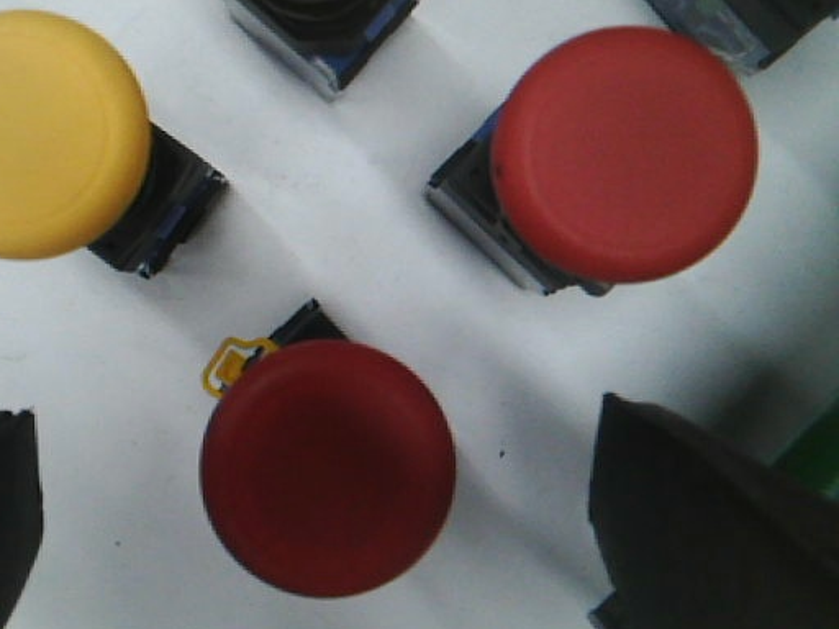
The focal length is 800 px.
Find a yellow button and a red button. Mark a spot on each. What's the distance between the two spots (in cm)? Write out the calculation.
Yellow button: pixel (25, 126), depth ≈ 12.0 cm
Red button: pixel (326, 454), depth ≈ 11.9 cm
Offset across the image ≈ 6.6 cm
Depth offset = 12.0 - 11.9 = 0.1 cm
Straight-line distance = √(offset across the image² + depth offset²) = √(6.6² + 0.1²) = 6.6 cm
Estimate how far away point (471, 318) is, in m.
0.192
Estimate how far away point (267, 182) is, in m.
0.194
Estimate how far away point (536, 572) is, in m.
0.190
